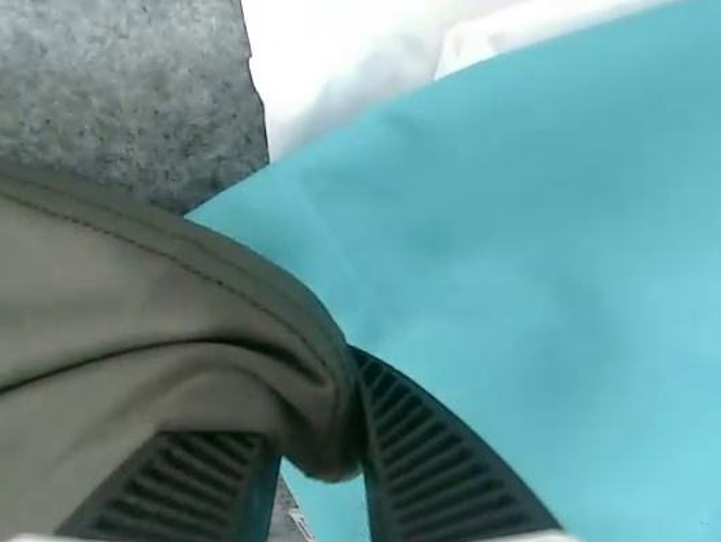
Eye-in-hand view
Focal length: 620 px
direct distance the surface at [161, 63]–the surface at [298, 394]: 0.094 m
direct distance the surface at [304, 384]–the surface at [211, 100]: 0.084 m
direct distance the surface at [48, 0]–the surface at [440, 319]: 0.123 m
